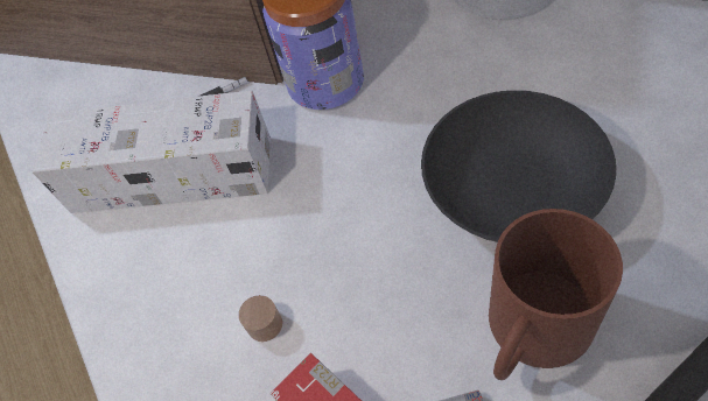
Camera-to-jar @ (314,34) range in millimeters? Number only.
597
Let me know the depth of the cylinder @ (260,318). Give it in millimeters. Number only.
534
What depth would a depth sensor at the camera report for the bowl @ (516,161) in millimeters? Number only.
614
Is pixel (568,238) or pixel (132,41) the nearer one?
pixel (568,238)
